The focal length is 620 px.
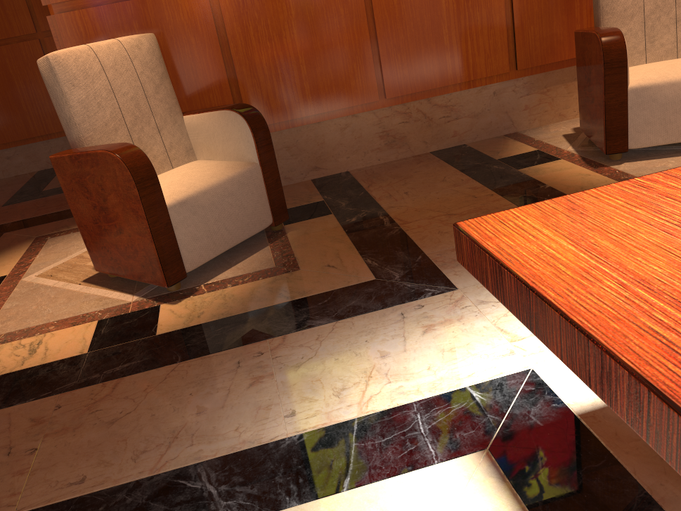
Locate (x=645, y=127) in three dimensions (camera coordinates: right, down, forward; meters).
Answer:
(1.41, -0.59, 2.87)

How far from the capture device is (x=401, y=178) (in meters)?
3.33

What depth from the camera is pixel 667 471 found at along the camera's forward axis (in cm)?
126

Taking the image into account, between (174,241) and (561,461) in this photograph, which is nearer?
(561,461)

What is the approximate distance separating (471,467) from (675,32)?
2.68 m

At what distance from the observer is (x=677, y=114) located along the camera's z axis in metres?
2.82

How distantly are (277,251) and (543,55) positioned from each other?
2067 millimetres

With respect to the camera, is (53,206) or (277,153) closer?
(277,153)

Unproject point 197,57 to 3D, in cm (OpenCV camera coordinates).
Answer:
(-74, -103, 321)

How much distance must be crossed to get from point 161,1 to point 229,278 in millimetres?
1552

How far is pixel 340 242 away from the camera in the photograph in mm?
2649

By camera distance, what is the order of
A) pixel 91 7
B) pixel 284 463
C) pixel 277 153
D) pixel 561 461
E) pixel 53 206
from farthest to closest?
pixel 53 206 → pixel 277 153 → pixel 91 7 → pixel 284 463 → pixel 561 461

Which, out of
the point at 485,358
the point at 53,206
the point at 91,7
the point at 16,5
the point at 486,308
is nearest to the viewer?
the point at 485,358

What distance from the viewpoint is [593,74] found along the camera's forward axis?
9.75ft

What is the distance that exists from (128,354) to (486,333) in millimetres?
1164

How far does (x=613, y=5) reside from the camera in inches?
121

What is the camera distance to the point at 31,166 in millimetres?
5331

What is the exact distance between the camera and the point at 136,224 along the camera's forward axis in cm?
236

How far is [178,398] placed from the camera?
1.80m

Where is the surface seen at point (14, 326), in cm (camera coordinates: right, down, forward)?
(-128, 28, 245)

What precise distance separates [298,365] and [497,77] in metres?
2.46

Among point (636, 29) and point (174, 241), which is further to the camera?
point (636, 29)

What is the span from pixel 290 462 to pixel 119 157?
1.33m
